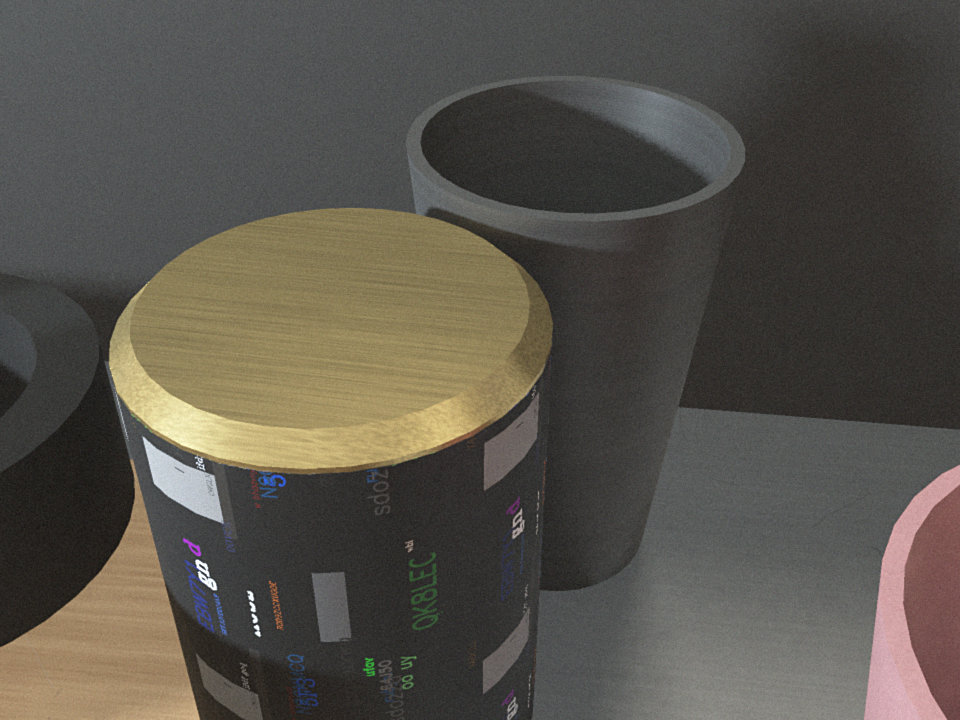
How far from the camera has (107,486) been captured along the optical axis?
0.273 metres

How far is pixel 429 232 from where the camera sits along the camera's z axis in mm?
197

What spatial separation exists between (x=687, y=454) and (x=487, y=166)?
0.112 m

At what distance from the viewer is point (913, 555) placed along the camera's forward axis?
156mm

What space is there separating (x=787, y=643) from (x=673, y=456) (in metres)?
0.070

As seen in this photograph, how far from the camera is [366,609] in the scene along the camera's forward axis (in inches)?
6.65

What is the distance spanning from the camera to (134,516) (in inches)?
11.47

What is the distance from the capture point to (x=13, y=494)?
240mm

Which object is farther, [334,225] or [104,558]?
[104,558]

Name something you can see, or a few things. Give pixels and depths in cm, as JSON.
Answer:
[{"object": "cup", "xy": [593, 273], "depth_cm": 20.3}]

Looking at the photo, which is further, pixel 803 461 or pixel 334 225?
pixel 803 461

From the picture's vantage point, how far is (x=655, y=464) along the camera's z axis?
25.5 centimetres

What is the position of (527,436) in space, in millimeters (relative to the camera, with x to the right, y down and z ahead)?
(8, 12, 172)

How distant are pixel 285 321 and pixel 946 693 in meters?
0.133

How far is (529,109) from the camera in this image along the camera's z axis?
9.91 inches

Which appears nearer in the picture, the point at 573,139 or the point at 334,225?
the point at 334,225

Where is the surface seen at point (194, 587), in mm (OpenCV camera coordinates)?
(-48, 38, 177)

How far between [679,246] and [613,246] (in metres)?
0.015
